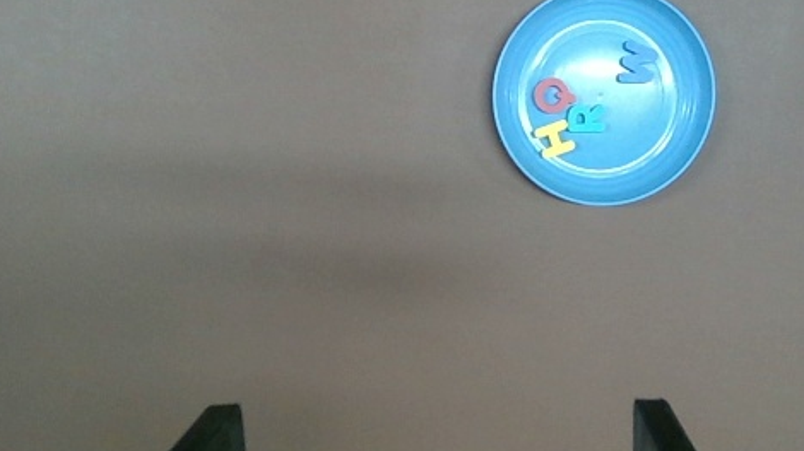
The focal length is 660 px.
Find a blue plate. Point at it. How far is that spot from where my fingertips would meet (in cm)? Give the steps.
Where the fingertips would meet: pixel (440, 410), depth: about 16.4 cm
Blue plate: pixel (604, 86), depth: about 60.7 cm
Forward = object depth - fingertip depth = 60.7 - 16.4 = 44.3 cm
Right of the fingertips: about 12.1 cm
Down from the fingertips: about -13.7 cm
Total distance = sqrt(forward^2 + right^2 + down^2) = sqrt(44.3^2 + 12.1^2 + (-13.7)^2) = 47.9 cm
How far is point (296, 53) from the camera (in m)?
0.61
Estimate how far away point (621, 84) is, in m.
0.61
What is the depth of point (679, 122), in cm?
60.3
